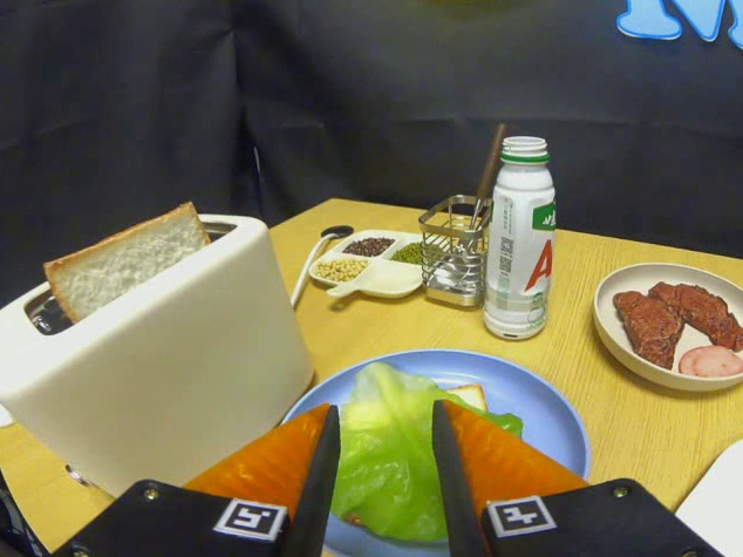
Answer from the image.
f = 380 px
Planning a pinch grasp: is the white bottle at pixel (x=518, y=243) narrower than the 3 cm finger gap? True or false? False
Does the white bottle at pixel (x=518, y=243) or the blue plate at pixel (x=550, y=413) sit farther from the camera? The white bottle
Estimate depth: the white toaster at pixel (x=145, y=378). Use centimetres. 15.3 cm
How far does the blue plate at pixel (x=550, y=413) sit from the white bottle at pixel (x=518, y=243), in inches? 6.3 in
